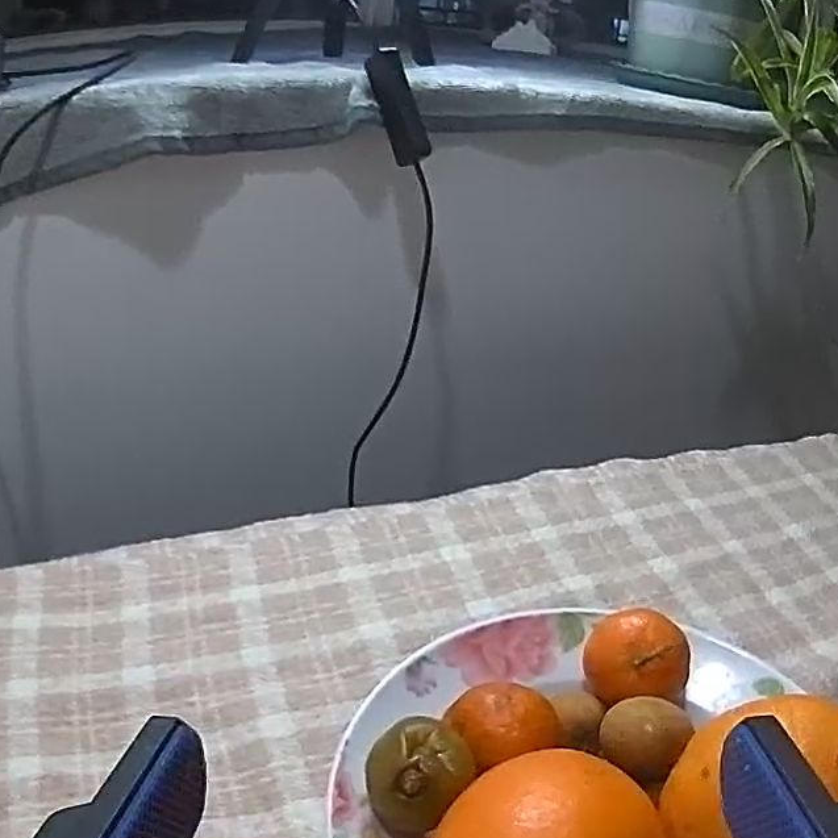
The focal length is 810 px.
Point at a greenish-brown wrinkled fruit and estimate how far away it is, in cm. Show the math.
Position in the image: (416, 767)
Edge pixels: (379, 818), (449, 729)
Size in pixels = sqrt((449 - 379)^2 + (818 - 729)^2) = 113 px
Real size: about 3.3 cm
Depth = focal length * real size / size in pixels = 810 * 3.3 / 113 = 23.7 cm
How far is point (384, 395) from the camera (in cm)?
53.7
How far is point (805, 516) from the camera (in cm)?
43.1
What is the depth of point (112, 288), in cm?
42.3
